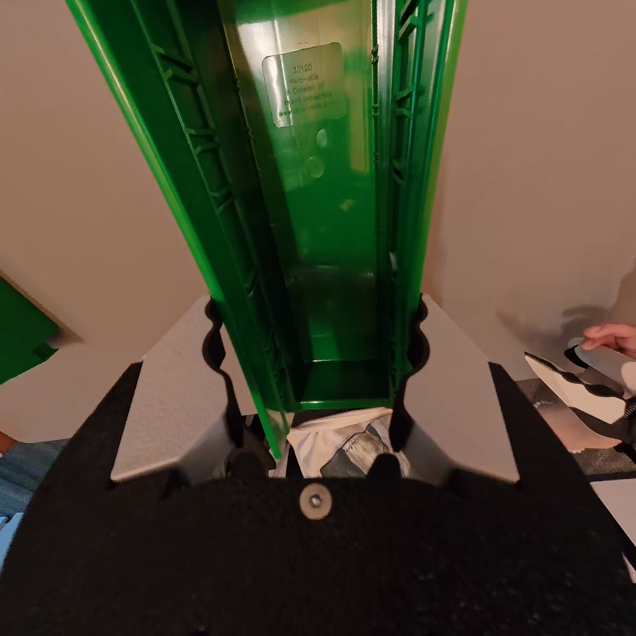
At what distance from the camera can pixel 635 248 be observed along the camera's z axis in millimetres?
282

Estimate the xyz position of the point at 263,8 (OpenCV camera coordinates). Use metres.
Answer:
(-0.025, -0.145, 0.125)

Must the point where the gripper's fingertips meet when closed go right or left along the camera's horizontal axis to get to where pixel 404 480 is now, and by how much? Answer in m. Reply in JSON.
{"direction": "right", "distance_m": 0.017}

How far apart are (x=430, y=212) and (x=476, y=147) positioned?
0.201 metres

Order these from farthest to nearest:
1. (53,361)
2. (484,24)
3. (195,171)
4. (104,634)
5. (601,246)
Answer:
1. (53,361)
2. (601,246)
3. (484,24)
4. (195,171)
5. (104,634)

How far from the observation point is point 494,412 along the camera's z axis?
72 mm

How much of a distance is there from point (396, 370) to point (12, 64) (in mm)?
369

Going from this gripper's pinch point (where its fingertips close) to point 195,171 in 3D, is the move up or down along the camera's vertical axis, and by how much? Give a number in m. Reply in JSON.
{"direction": "up", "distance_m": 0.044}

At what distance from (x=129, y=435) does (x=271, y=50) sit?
17.6 centimetres

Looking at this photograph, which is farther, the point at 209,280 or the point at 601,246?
the point at 601,246

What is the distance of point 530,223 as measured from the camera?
27.0 cm

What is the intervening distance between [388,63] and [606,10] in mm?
205

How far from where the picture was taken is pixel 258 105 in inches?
5.67

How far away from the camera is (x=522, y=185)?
0.819ft

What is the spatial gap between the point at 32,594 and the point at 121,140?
308 millimetres

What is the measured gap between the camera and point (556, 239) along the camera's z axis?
28.0 cm

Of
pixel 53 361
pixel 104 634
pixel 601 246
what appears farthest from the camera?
pixel 53 361

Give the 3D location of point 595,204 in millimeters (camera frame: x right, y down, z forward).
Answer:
(268, -110, 258)

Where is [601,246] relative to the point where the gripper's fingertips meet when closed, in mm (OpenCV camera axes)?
(299, -61, 129)

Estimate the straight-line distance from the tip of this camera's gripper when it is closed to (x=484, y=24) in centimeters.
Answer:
23.1

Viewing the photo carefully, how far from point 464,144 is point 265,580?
0.995ft

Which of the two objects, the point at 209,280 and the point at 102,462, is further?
the point at 209,280

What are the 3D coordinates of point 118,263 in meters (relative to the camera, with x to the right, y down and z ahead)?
(-0.230, -0.063, 0.307)

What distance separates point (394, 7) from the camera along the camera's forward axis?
10.8 centimetres

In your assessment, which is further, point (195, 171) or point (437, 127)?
point (195, 171)

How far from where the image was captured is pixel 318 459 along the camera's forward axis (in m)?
0.540

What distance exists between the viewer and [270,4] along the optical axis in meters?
0.125
